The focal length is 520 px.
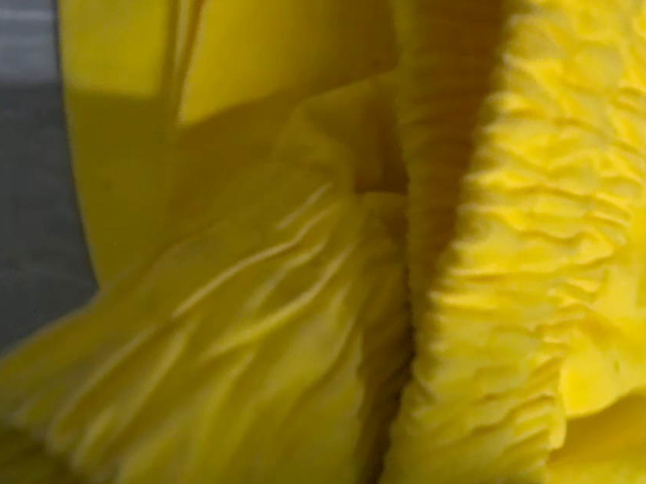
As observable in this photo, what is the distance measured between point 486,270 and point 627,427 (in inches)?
3.27

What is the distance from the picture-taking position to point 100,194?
87mm

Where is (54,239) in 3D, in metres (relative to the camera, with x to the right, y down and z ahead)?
(-0.042, 0.000, 0.086)

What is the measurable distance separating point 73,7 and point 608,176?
8.8 centimetres

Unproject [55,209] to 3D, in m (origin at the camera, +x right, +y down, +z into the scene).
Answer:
(-0.041, -0.005, 0.086)

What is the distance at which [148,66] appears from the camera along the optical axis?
8.8cm

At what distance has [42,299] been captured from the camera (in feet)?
0.282

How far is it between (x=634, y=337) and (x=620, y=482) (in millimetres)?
33

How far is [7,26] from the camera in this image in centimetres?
8.2

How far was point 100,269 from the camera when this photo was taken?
0.087m

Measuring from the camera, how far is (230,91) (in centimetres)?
9.0

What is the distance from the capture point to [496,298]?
0.072 m

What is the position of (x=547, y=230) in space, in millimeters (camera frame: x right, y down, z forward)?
(34, -2, 75)

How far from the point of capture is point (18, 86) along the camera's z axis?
8.3 centimetres

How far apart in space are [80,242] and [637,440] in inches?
5.07

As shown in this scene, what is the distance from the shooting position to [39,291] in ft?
0.281
